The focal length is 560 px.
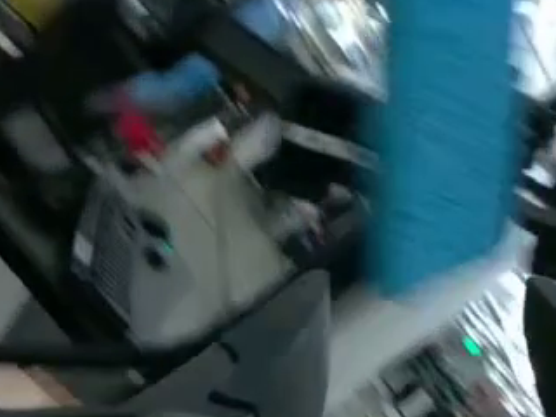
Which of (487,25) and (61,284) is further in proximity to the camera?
(61,284)

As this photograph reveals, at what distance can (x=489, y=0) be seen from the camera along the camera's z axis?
170 millimetres

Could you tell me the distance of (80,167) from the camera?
1.063m

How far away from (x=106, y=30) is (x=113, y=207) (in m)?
0.745

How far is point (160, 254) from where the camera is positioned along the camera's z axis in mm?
1327

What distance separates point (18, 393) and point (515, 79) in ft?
2.437

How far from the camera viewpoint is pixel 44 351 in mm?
606

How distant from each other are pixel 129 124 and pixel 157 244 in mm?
272

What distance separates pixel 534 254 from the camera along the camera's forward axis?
283 millimetres

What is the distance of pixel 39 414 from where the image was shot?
0.132 feet

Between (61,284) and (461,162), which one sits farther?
(61,284)

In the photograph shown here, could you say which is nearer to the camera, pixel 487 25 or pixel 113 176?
pixel 487 25

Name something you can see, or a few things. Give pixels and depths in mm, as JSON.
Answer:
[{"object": "sponge", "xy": [442, 119], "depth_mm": 172}]

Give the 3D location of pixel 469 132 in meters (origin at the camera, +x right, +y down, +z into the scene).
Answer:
(0.062, -0.025, 0.176)

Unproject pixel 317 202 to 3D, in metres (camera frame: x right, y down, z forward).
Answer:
(0.022, -0.003, 0.305)

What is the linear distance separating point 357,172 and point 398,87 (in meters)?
0.129

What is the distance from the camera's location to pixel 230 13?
46.8 centimetres

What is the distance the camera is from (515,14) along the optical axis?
0.569 feet
